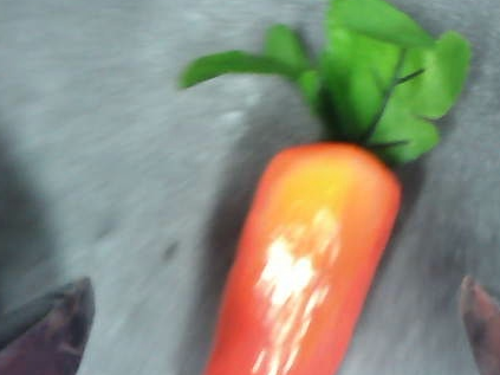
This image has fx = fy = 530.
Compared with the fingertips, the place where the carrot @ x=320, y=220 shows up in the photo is higher.
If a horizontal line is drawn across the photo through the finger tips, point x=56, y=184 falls above it.
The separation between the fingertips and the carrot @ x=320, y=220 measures 2 centimetres.
